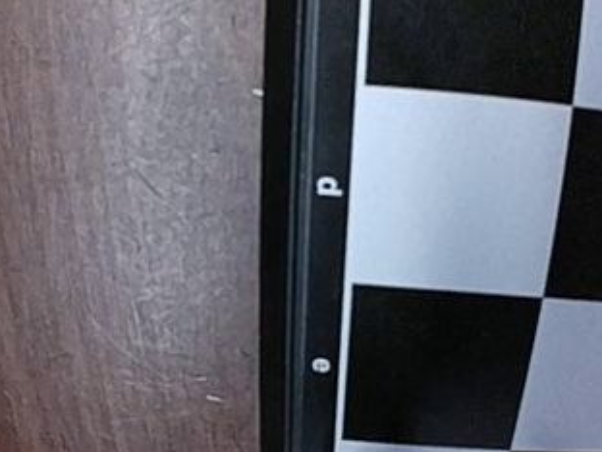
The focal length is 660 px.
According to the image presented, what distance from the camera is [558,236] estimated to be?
3.86 inches

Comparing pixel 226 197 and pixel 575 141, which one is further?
pixel 226 197

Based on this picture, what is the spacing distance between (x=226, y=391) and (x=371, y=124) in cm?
6.8

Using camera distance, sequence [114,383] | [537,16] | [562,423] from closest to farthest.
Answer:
[537,16], [562,423], [114,383]

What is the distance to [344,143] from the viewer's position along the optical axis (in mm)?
98

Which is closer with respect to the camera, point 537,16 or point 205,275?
point 537,16

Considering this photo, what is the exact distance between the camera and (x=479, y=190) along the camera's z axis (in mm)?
98

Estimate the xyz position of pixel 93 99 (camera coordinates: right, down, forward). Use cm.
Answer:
(-3.9, -2.4, 11.8)

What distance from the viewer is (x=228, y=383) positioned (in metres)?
0.134

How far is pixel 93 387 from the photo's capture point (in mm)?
139

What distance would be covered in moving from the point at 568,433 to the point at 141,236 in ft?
0.293

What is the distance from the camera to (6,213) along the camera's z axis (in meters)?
0.128

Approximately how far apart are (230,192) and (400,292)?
0.037m

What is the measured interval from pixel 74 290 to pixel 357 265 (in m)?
0.063

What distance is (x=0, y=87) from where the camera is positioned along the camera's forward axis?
0.120 m

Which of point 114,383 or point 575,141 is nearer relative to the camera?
point 575,141

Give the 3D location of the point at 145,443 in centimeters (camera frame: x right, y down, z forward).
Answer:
(-3.6, 4.9, 14.2)

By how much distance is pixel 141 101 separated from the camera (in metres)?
0.117

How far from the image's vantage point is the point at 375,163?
9.8cm

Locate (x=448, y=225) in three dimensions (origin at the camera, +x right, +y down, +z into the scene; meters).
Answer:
(0.023, 0.000, 0.100)

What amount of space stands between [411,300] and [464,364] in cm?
1.5

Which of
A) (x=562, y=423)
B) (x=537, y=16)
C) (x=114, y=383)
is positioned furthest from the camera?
(x=114, y=383)

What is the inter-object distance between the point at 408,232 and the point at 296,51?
0.033 metres
